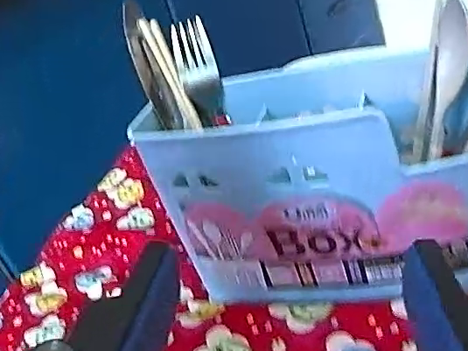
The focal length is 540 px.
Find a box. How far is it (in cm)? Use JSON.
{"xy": [298, 201], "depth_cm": 26.9}
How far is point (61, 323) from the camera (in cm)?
35.0
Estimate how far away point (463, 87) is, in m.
0.270
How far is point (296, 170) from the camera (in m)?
0.266
